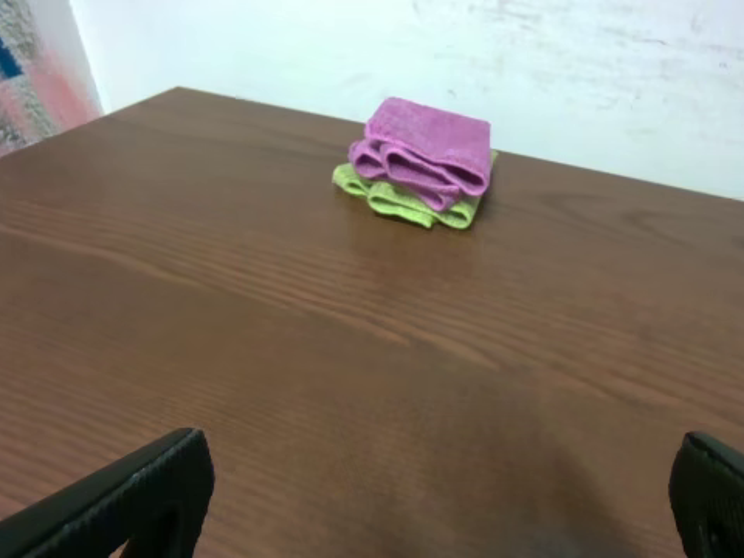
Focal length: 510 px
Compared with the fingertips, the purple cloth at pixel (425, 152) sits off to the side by 0.4 in to the left.
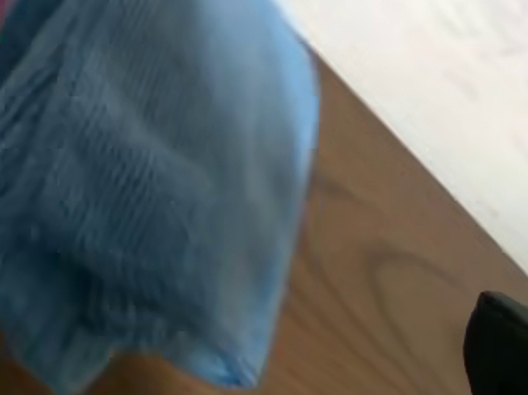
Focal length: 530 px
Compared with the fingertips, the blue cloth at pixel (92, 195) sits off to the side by 1.2 in to the left.
